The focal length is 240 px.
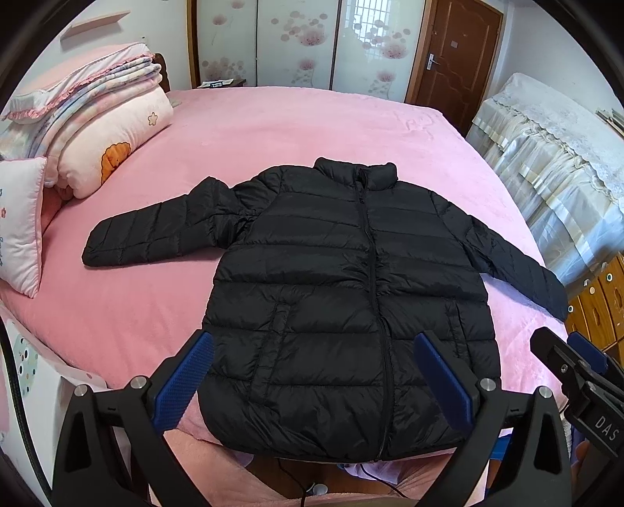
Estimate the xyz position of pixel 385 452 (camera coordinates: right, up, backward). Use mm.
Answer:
(96, -244, -230)

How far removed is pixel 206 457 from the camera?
0.24 metres

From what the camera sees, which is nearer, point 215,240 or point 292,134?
point 215,240

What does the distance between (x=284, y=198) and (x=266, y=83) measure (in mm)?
2088

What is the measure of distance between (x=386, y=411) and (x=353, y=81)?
2.35 metres

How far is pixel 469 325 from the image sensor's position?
1.104 feet

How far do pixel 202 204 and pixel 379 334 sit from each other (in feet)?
1.31

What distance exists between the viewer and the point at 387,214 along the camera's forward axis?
48.7 cm

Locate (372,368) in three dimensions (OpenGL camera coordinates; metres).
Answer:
(0.078, -0.132, -0.278)

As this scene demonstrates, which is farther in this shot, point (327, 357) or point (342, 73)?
point (342, 73)

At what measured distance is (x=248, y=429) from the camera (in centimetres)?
23.4

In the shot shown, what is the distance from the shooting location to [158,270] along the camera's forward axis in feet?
1.32

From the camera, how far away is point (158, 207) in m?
0.47

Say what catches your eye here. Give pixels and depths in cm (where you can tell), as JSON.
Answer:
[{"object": "black jacket", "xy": [351, 296], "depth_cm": 35.4}, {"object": "bed", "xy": [273, 129], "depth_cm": 79.5}, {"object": "pillow", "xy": [20, 222]}]

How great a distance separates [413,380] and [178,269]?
1.431ft

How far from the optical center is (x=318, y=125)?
2.746ft

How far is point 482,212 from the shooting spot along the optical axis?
571mm
